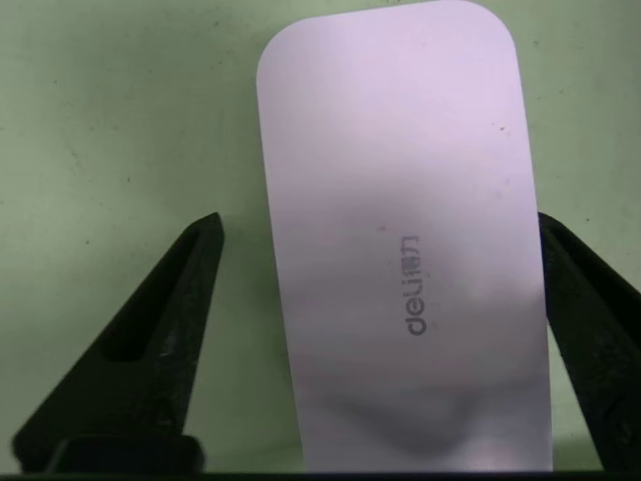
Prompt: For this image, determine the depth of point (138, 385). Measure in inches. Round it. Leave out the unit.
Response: 3

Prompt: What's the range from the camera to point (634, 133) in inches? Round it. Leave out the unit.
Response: 5

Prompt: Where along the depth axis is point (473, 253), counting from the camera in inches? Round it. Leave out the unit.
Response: 4

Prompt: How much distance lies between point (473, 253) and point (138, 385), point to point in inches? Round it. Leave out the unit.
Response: 3

